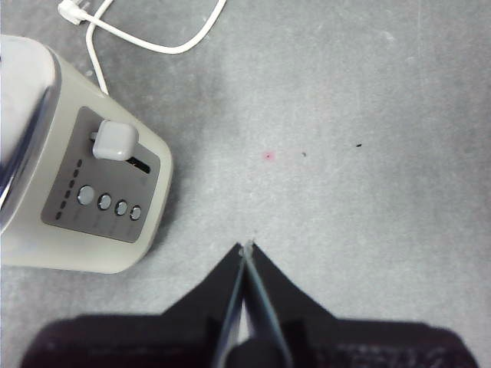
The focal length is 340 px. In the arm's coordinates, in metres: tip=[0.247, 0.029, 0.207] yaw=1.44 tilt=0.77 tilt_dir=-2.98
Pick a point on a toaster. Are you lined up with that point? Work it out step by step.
Toaster: pixel (86, 172)
Where the gripper would land if it went straight down: (309, 286)
Error right in the picture ≈ -0.136 m
Error up in the picture ≈ 0.069 m
Picture right, in the arm's axes = (cos(yaw), sin(yaw)) = (cos(1.44), sin(1.44)) = (0.130, 0.991)
Picture up, in the arm's axes = (-sin(yaw), cos(yaw)) = (-0.991, 0.130)
Move = error right * picture right + error up * picture up = -0.136 * (0.130, 0.991) + 0.069 * (-0.991, 0.130) = (-0.086, -0.126) m
New position = tip + move = (0.247, 0.029) + (-0.086, -0.126) = (0.161, -0.097) m
Distance to move = sqrt((-0.086)^2 + (-0.126)^2) = 0.153 m
Lined up (within 0.02 m)? 0.153 >= 0.02, so no
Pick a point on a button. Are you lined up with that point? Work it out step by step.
Button: pixel (86, 193)
Where the gripper would land if it went straight down: (309, 286)
Error right in the picture ≈ -0.140 m
Error up in the picture ≈ 0.056 m
Picture right, in the arm's axes = (cos(yaw), sin(yaw)) = (cos(1.44), sin(1.44)) = (0.130, 0.991)
Picture up, in the arm's axes = (-sin(yaw), cos(yaw)) = (-0.991, 0.130)
Move = error right * picture right + error up * picture up = -0.140 * (0.130, 0.991) + 0.056 * (-0.991, 0.130) = (-0.074, -0.131) m
New position = tip + move = (0.247, 0.029) + (-0.074, -0.131) = (0.173, -0.102) m
Distance to move = sqrt((-0.074)^2 + (-0.131)^2) = 0.150 m
Lined up (within 0.02 m)? 0.150 >= 0.02, so no
